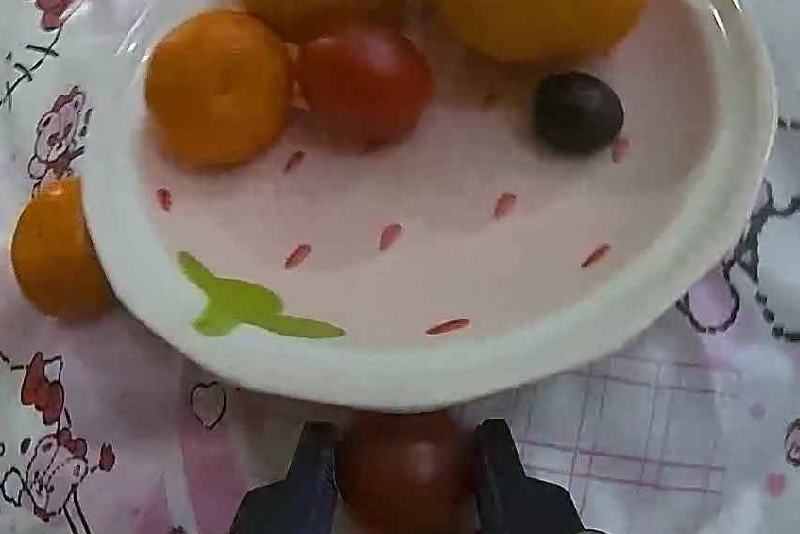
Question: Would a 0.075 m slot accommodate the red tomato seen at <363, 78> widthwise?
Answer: yes

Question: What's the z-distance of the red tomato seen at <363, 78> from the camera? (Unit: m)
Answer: 0.147 m

